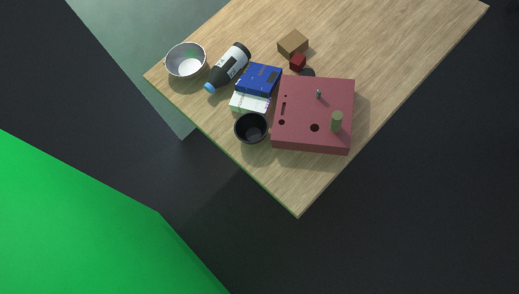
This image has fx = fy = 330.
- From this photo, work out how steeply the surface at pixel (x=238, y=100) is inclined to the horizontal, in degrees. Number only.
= 0
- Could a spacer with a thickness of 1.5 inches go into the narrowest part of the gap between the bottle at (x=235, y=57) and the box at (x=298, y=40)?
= Yep
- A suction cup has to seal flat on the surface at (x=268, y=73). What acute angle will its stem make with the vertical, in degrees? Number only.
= 18
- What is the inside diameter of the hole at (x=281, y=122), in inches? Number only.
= 0.6
